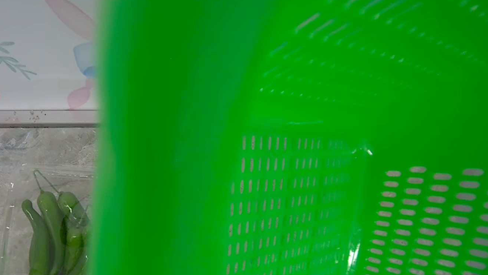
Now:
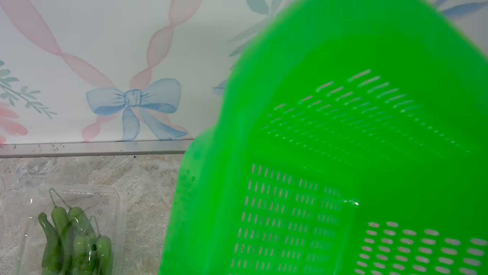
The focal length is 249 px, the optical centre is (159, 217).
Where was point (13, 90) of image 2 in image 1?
out of view
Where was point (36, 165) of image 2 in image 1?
[13, 138]
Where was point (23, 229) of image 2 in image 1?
[3, 218]
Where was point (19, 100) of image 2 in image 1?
out of view
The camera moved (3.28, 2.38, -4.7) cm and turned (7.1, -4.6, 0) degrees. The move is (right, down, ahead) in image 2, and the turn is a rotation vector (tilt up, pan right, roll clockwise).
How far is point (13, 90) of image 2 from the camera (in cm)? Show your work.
Match in image 1: out of view, so can't triangulate
Estimated depth: about 36.2 cm
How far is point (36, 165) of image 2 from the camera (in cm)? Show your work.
Match in image 1: (13, 138)
Lens distortion: small, but non-square pixels can throw off triangulation
Estimated depth: about 43.7 cm
